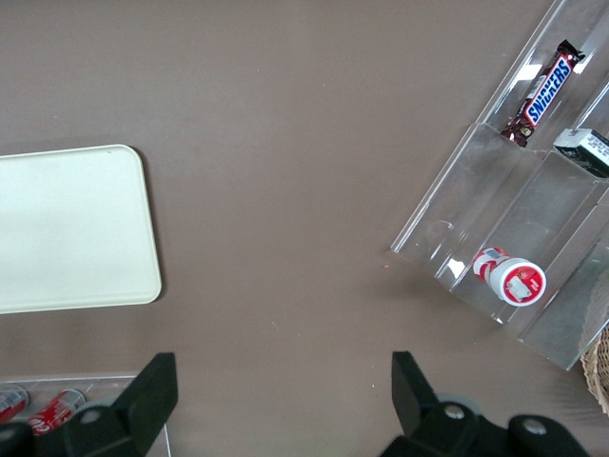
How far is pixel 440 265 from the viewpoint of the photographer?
59.6 cm

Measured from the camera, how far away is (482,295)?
58.9 cm

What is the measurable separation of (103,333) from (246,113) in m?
0.449

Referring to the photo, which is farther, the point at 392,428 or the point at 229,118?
the point at 392,428

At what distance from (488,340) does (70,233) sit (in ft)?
2.301

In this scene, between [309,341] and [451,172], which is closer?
[451,172]

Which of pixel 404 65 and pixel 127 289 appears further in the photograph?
pixel 127 289

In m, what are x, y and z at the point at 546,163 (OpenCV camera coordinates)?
(0.343, -0.091, 0.552)

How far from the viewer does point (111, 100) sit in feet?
1.914

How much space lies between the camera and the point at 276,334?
0.634m

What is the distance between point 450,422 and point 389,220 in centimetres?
50.6

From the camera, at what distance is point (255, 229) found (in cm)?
60.5

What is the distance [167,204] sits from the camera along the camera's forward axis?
605 millimetres

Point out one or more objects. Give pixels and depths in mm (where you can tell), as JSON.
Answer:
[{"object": "tray", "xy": [76, 228], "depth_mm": 619}, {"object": "clear acrylic shelf", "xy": [457, 228]}]

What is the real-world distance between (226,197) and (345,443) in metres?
0.472

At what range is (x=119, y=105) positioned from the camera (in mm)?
584

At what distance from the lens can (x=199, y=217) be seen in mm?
605

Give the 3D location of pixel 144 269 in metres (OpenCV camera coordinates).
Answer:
(-0.273, 0.073, 0.623)
